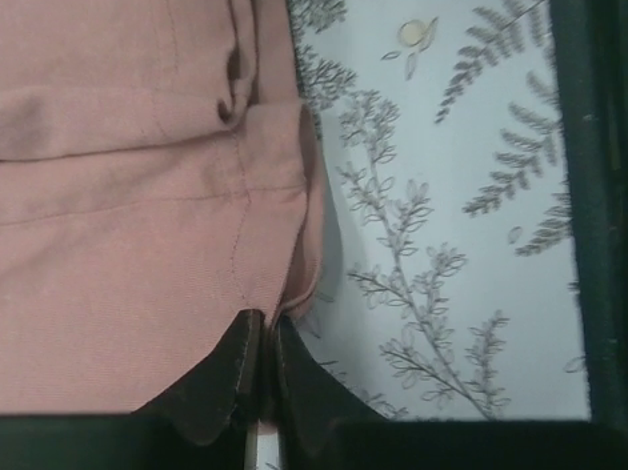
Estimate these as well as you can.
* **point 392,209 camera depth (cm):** 16
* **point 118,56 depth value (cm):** 17
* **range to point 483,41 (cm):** 16
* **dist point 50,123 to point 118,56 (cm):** 3
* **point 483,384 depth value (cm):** 16
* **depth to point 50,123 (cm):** 16
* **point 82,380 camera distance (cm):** 17
